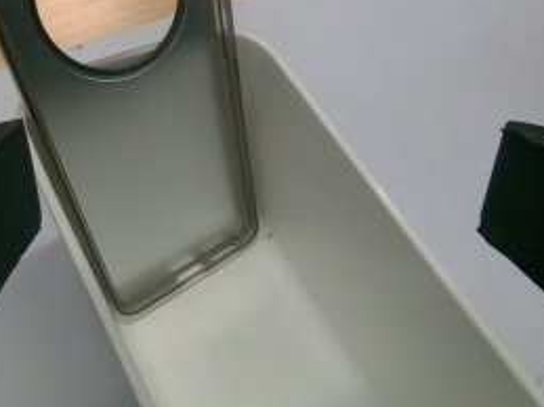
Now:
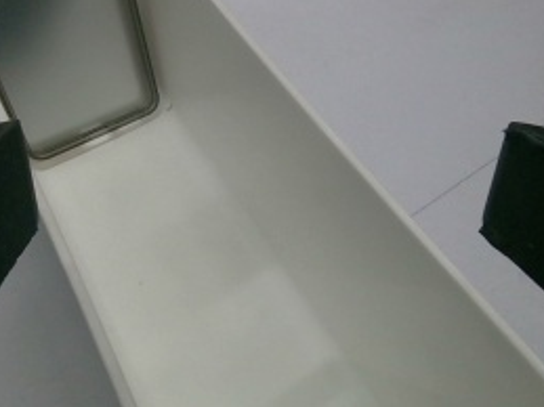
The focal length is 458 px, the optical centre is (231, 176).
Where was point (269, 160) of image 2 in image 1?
[424, 366]
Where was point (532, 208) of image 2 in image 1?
on the gripper
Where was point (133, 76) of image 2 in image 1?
[230, 204]
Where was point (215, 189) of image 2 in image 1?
[327, 346]
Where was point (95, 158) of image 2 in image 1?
[188, 302]
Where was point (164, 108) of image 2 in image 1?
[263, 235]
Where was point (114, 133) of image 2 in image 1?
[209, 270]
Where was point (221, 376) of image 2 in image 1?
out of view
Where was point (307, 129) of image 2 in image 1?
[507, 382]
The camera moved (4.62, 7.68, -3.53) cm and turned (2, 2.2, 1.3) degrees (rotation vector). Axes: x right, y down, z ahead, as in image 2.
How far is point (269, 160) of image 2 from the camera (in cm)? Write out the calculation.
Same point in image 1: (424, 366)
Lens distortion: small
Without the rotation = (424, 366) rotated by (-2, -2.2, -1.3) degrees = (411, 378)
Parallax in y = 378 - 160 = 218 px
Pixels from centre = 378 - 176 = 202 px
Depth = (focal length * move down - pixels from centre * move ahead) / parallax = (458 * 7.68 - 202 * (-3.53)) / 218 = (3517.44 - (-713.06)) / 218 = 4230.5 / 218 = 19.4 cm
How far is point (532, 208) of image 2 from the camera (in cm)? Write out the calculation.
Same point in image 1: it moves with the camera, so can't triangulate
Depth by eye: about 8.0 cm
